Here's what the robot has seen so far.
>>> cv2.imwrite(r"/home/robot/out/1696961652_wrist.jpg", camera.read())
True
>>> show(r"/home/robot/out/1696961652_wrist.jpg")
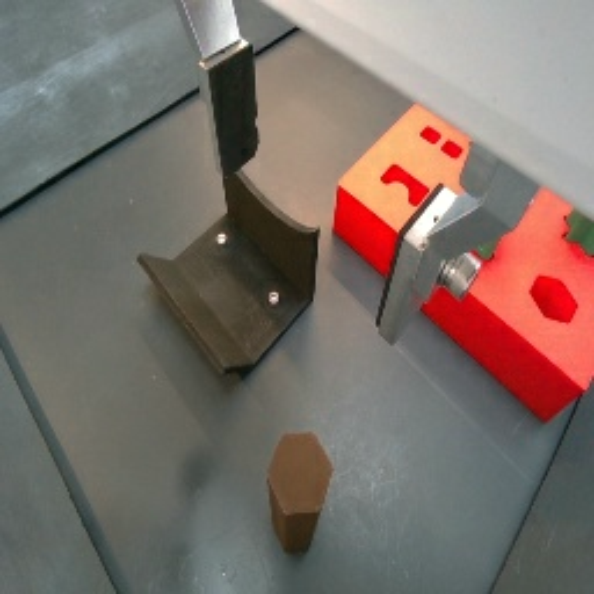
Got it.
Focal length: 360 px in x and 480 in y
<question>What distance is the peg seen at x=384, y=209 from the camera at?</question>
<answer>32 cm</answer>
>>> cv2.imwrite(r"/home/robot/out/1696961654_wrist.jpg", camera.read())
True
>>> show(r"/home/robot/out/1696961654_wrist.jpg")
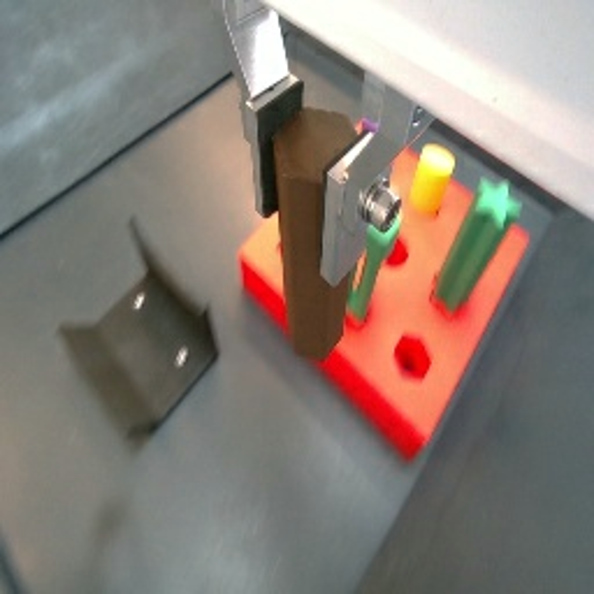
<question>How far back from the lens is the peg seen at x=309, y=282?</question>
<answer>15 cm</answer>
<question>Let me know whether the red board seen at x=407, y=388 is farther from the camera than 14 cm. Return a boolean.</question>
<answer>true</answer>
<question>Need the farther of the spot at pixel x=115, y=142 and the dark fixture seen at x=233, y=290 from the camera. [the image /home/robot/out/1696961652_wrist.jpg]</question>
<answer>the spot at pixel x=115, y=142</answer>
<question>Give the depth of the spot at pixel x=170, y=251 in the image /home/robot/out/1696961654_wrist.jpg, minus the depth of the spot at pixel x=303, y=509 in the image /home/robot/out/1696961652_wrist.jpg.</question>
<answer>28 cm</answer>
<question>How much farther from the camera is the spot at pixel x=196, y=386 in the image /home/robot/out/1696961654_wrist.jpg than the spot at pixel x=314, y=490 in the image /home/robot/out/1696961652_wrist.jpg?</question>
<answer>20 cm</answer>
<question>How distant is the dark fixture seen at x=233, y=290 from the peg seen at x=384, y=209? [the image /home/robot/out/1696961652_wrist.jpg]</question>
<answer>15 cm</answer>
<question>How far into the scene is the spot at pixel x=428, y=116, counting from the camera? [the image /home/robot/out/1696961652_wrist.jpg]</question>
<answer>38 cm</answer>
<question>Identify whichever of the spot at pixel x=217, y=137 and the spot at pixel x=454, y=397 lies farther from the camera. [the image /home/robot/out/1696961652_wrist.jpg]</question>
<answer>the spot at pixel x=454, y=397</answer>
